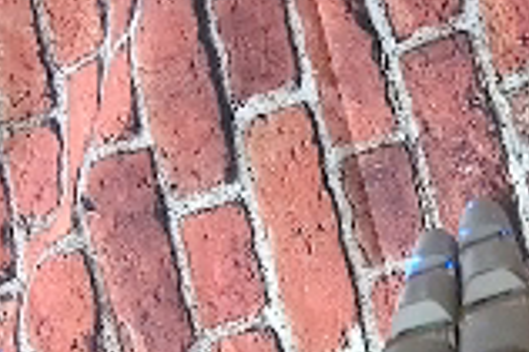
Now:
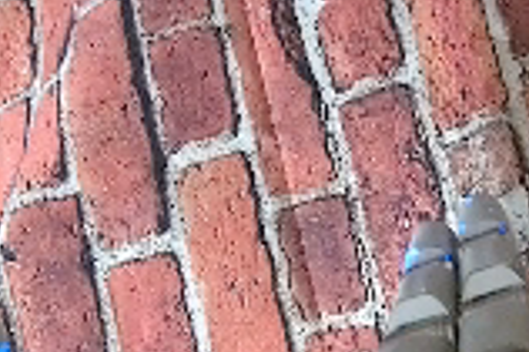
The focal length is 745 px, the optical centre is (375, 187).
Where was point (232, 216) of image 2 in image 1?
[298, 165]
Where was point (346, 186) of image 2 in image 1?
[407, 133]
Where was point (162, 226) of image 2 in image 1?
[230, 176]
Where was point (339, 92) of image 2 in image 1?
[399, 41]
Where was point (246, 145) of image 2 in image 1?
[309, 96]
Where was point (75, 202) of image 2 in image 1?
[148, 155]
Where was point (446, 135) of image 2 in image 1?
[507, 81]
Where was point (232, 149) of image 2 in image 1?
[296, 100]
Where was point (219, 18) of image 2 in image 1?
out of view
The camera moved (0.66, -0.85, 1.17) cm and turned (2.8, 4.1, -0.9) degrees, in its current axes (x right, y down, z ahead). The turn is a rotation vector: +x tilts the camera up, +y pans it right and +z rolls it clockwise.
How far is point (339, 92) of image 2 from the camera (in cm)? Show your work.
Same point in image 1: (399, 41)
Lens distortion: small, but non-square pixels can throw off triangulation
Depth ≈ 58.3 cm
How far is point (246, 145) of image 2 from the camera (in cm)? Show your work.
Same point in image 1: (309, 96)
Lens distortion: small, but non-square pixels can throw off triangulation
Depth ≈ 58.2 cm
